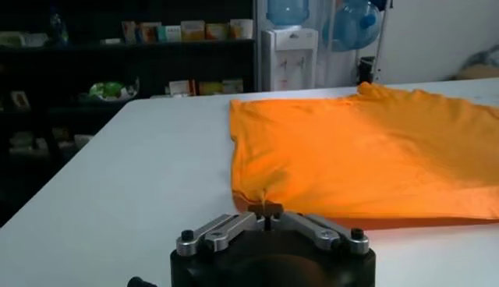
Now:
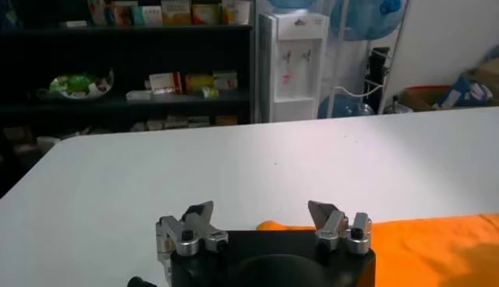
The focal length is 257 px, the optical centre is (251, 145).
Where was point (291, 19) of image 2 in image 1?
[286, 33]
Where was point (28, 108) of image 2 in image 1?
[71, 109]
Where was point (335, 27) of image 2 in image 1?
[326, 40]
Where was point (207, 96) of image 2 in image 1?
hidden
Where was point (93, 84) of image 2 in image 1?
[124, 89]
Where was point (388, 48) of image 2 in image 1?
[373, 57]
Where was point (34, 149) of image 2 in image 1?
[72, 145]
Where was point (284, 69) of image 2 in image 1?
[282, 74]
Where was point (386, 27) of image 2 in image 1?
[366, 38]
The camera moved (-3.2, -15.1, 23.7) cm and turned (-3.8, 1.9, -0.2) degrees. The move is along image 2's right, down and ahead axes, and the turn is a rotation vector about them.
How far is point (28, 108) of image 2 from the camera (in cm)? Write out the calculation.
In image 1: (71, 109)
Lens distortion: small
With the camera's turn undone = (71, 109) rotated by (3.8, -1.9, 0.2) degrees = (56, 90)
Shift in x = 56 − 28 = 28 px
Pixels from centre = 56 − 251 = -195 px
Depth = (focal length × move right − pixels from centre × move ahead) / shift = (257 × (-3.2) − (-195) × 23.7) / 28 = (-822.4 − (-4621.5)) / 28 = 3799.1 / 28 = 135.7 cm
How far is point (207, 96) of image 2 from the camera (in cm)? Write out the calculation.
In image 1: hidden, so can't triangulate
Estimated depth ≈ 146.8 cm
